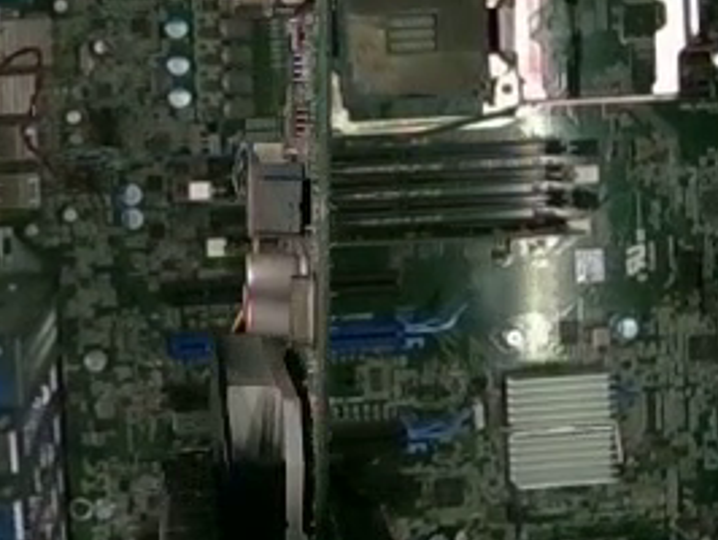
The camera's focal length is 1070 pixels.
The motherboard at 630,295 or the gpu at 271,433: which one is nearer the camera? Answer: Pretty sure it's the gpu.
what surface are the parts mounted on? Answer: a green circuit board
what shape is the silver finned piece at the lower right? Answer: it's roughly square, with a row of straight parallel fins.
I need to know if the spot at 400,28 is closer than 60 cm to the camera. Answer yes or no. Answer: Yes
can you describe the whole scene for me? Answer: it's a close view of a green circuit board packed with small electronic parts. a thin board stands edge-on down the middle, with long dark slots and a silver finned block to its right. a metal square part sits at the top, and there are blue connectors near the middle.
